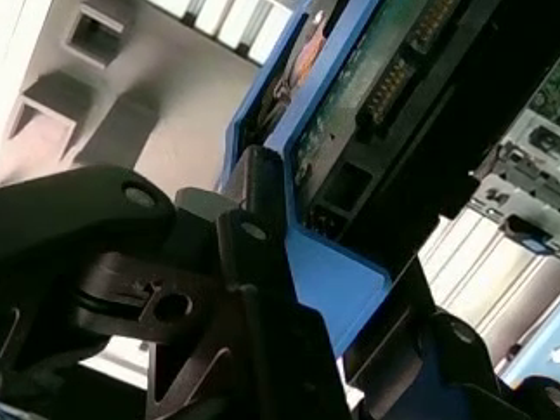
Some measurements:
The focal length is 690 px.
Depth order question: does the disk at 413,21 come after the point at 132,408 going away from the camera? no
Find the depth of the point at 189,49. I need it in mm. 461 millimetres
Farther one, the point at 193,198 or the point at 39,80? the point at 39,80
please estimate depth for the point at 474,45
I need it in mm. 133 millimetres
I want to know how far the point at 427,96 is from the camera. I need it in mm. 138 millimetres
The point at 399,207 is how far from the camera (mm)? 144 millimetres
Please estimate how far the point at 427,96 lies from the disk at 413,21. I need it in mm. 15 millimetres
